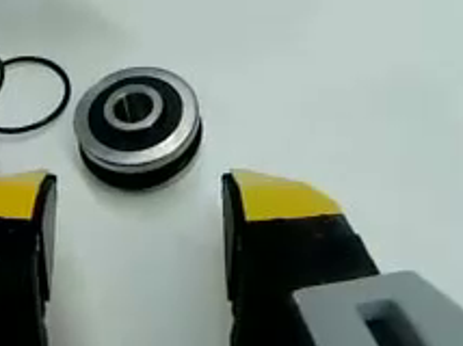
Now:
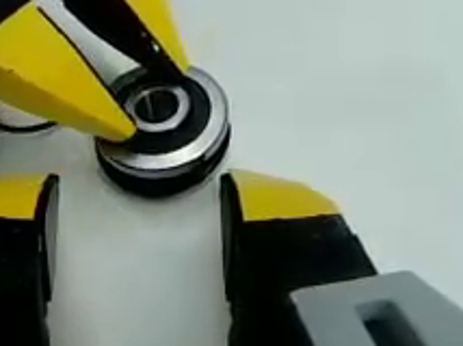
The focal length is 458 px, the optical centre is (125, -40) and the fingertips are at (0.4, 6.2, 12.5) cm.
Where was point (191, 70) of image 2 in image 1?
[164, 73]
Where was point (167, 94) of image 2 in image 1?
[142, 95]
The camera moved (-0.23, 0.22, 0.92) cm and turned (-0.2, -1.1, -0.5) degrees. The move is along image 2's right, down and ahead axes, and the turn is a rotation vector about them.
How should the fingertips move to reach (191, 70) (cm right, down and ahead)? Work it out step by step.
Match in image 1: (164, 73)
Lens distortion: too large to triangulate
Depth by eye ≈ 13.8 cm
Right of the camera = (x - centre x) · depth / focal length = (191 - 125) · 13.8 / 458 = 2.0 cm
Down from the camera = (y - centre y) · depth / focal length = (70 - (-40)) · 13.8 / 458 = 3.3 cm
From the fingertips = (right, down, depth) - fingertips = (2.0, 3.3, 13.8) - (0.4, 6.2, 12.5) = (1.6, -2.9, 1.3) cm
Would the fingertips close on that exact spot? no
